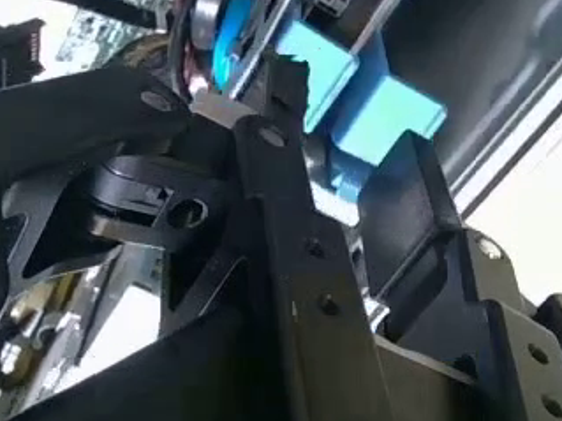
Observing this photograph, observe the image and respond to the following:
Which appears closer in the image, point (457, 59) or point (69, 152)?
point (69, 152)

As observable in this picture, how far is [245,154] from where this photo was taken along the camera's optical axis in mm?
104

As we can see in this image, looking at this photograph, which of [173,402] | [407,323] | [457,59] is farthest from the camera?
[457,59]

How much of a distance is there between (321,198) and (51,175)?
0.130 metres

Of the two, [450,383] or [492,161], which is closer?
[450,383]

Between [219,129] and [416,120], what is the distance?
0.095m

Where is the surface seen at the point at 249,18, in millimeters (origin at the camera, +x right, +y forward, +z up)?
(-10, 220, 62)

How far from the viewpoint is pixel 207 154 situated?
10.8 cm

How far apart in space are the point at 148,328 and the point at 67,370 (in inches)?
1.43

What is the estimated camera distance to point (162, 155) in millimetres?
102

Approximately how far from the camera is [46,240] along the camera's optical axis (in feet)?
0.315

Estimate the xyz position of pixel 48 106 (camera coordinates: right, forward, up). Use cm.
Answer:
(-3.1, 9.3, 1.4)

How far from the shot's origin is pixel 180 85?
252mm

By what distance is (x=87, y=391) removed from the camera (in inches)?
2.69

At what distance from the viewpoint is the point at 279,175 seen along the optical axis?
0.102 meters

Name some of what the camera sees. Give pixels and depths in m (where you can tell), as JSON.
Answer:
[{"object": "blue wire", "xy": [221, 51]}, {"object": "blue bracket", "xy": [367, 111], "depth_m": 0.194}]

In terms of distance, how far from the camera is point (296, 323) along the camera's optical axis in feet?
0.252

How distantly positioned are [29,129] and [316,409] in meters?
0.049
